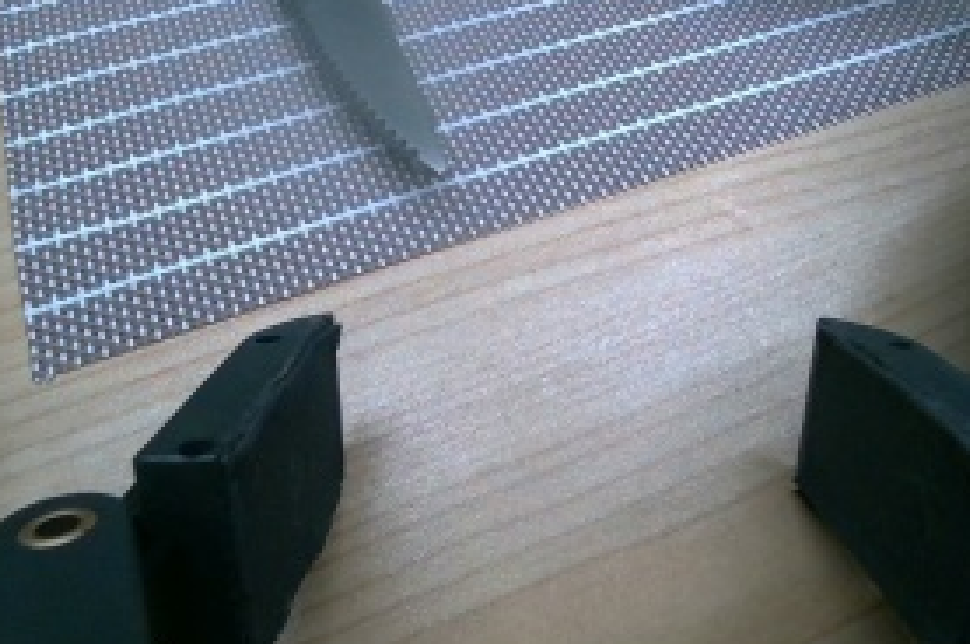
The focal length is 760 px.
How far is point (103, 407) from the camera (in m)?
0.108
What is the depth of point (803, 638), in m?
0.094
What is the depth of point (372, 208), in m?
0.127
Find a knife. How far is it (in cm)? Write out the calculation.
Position in the image: (337, 1)
Endpoints: (320, 49), (390, 18)
Size in the image = √((390 − 320)² + (49 − 18)²) = 77 px
Real size ≈ 1.5 cm
Distance from the camera = focal length × real size / size in the image = 760 × 1.5 / 77 = 14.8 cm
